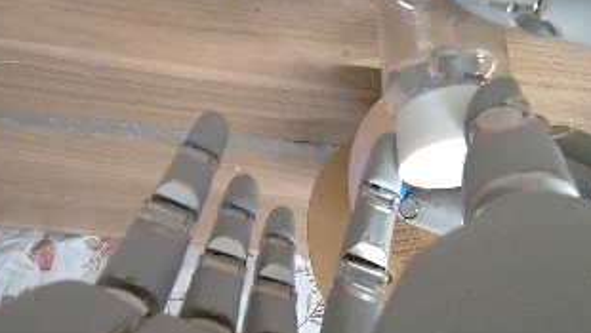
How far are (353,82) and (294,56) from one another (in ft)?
0.163

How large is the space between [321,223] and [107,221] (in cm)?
38.8

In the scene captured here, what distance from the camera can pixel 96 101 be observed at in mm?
377

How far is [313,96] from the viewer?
353 mm

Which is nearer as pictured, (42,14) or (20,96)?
(42,14)

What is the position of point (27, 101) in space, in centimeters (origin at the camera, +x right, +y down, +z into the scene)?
(-22.3, -4.6, 38.2)

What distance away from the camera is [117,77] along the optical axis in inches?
13.82

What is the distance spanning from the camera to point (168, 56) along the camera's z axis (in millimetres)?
332

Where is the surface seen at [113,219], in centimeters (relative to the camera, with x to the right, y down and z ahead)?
(-23.7, 6.8, 56.6)

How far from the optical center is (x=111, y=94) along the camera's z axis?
1.206 feet

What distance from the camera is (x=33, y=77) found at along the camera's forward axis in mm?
358

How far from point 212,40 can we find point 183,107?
3.02 inches

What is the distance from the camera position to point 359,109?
0.363 meters

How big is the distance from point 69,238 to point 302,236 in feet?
1.086

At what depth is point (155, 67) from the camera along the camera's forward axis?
34.2 cm
